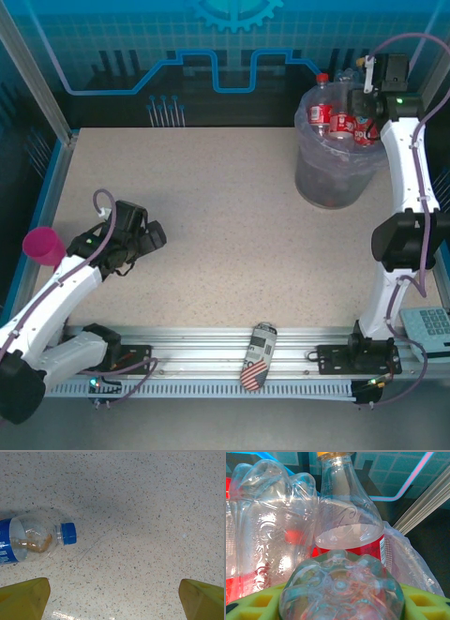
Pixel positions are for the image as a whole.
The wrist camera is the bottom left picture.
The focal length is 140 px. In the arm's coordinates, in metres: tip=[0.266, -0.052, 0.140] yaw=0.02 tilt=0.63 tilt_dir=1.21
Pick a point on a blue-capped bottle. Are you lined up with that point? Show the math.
Blue-capped bottle: pixel (32, 539)
Where the gripper would land, going straight down: (93, 565)
Gap right in the image ≈ -0.078 m
Gap up in the image ≈ 0.037 m
Image right, in the arm's axes = (cos(yaw), sin(yaw)) = (cos(0.02), sin(0.02)) = (1.000, 0.020)
Image up, in the arm's axes = (-sin(yaw), cos(yaw)) = (-0.020, 1.000)
Move = gap right × image right + gap up × image up = -0.078 × (1.000, 0.020) + 0.037 × (-0.020, 1.000) = (-0.079, 0.035) m
Target = tip + move = (0.266, -0.052) + (-0.079, 0.035) = (0.187, -0.017) m
Distance to move = √((-0.079)² + 0.035²) = 0.086 m
Lined up (within 0.02 m)? 0.086 ≥ 0.02, so no
